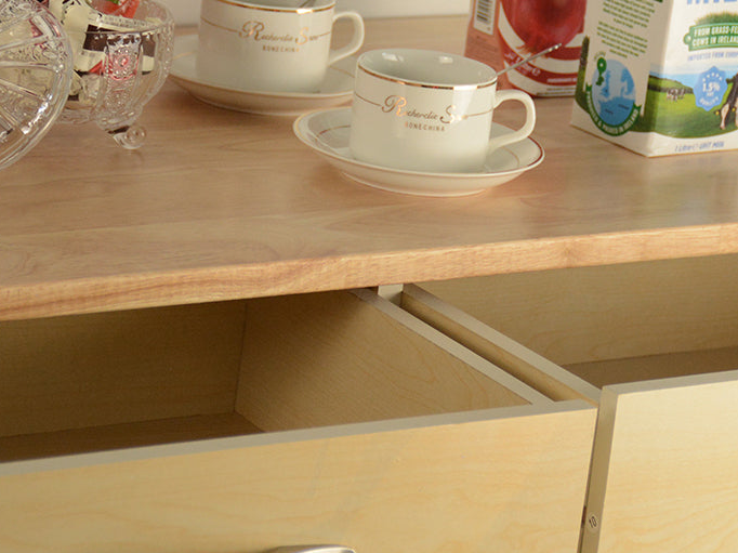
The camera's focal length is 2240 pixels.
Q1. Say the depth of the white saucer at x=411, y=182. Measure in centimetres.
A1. 115.5

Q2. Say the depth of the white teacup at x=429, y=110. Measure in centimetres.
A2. 115.7

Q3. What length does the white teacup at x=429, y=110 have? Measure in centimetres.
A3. 9.5

